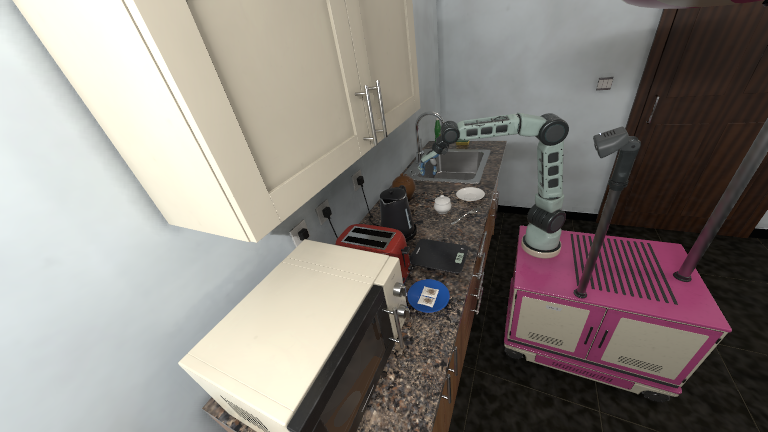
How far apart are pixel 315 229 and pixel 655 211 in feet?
9.10

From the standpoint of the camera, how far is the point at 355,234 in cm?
106.4

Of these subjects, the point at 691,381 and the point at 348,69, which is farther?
the point at 691,381

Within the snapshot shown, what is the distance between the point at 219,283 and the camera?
2.622ft

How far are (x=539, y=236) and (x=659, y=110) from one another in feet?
4.91

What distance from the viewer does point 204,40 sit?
417 millimetres

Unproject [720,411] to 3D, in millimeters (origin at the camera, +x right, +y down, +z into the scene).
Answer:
(1599, 929, 1312)

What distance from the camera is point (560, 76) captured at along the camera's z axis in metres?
2.09

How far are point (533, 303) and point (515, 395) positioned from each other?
56.6 centimetres

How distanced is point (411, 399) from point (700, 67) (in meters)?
2.60

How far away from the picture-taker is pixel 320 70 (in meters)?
0.65

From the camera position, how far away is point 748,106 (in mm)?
1755

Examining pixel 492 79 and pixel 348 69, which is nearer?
pixel 348 69

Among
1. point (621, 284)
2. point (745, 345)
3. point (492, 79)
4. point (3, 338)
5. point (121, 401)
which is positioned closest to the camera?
point (3, 338)

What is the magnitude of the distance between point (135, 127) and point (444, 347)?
0.90 m

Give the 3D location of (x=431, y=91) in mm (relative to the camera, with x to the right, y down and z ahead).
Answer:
(397, -1040, 2305)

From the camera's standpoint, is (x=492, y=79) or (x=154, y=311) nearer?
(x=154, y=311)

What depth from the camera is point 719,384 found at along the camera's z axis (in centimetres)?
139.9

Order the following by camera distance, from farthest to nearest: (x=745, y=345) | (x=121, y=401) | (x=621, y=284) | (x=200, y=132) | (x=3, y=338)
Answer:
(x=745, y=345)
(x=621, y=284)
(x=121, y=401)
(x=3, y=338)
(x=200, y=132)

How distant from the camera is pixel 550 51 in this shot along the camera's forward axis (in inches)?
80.25

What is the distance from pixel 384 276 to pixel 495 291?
1625mm

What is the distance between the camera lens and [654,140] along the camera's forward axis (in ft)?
6.68

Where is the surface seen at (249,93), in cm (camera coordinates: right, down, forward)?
(-24.1, -21.9, 49.4)
